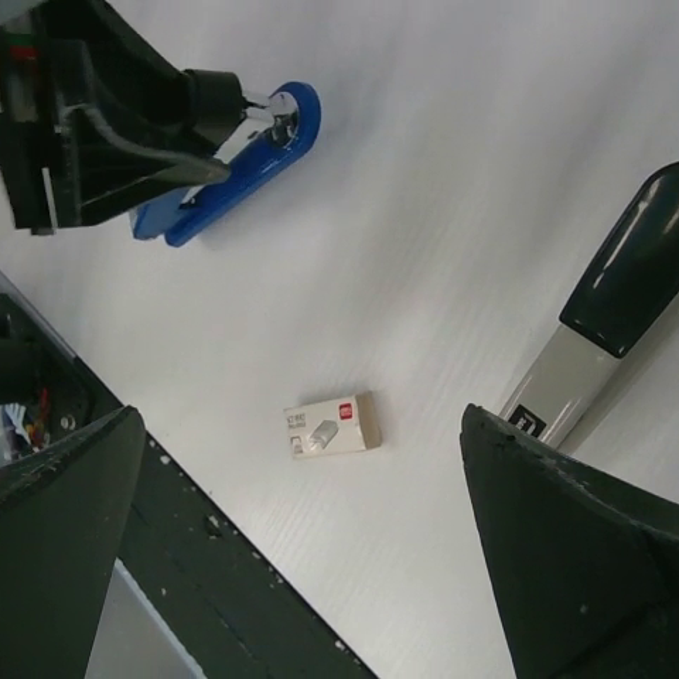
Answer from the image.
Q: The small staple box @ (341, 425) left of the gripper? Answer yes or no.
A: no
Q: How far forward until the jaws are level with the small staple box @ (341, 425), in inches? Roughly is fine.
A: It's 3 inches.
